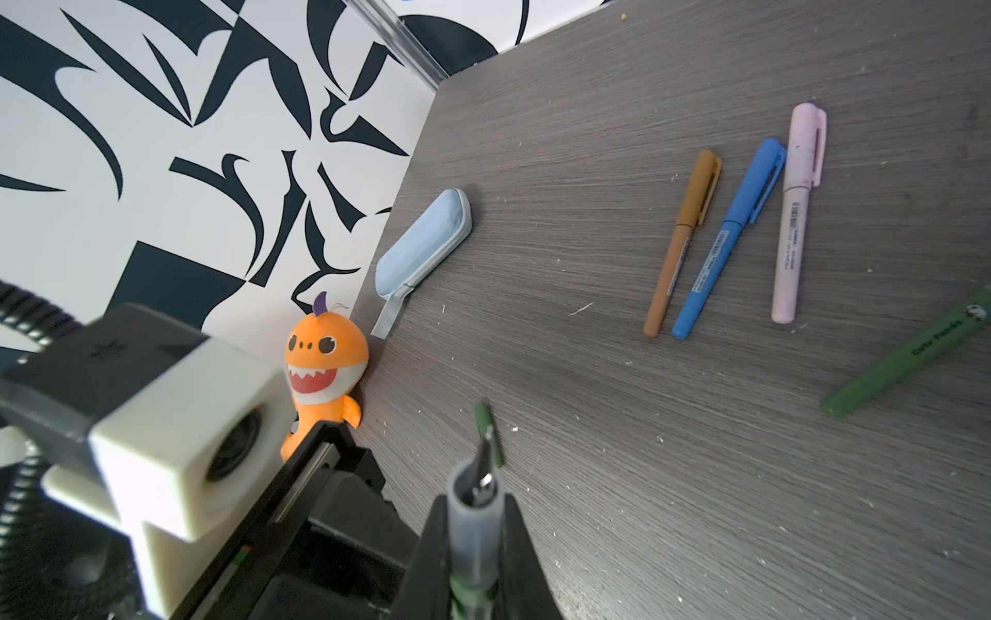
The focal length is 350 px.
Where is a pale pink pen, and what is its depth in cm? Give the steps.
Location: (806, 138)
Opposite edges: (784, 323), (811, 103)
Size in pixels = sqrt((811 - 784)^2 + (323 - 103)^2) = 222 px
Actual size: about 13.7 cm
Distance from the camera = focal length * actual size / size in pixels = 350 * 13.7 / 222 = 21.6 cm
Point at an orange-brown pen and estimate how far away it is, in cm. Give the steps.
Location: (703, 179)
Opposite edges: (652, 336), (713, 151)
Size in pixels = sqrt((713 - 652)^2 + (336 - 151)^2) = 195 px
Actual size: about 13.7 cm
Distance from the camera = focal length * actual size / size in pixels = 350 * 13.7 / 195 = 24.6 cm
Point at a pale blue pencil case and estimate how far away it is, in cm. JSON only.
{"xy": [442, 227], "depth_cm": 43.5}
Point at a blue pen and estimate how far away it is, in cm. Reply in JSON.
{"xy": [769, 160], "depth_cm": 23.1}
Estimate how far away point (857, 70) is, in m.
0.223
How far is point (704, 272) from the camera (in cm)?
23.9
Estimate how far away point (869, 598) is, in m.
0.160
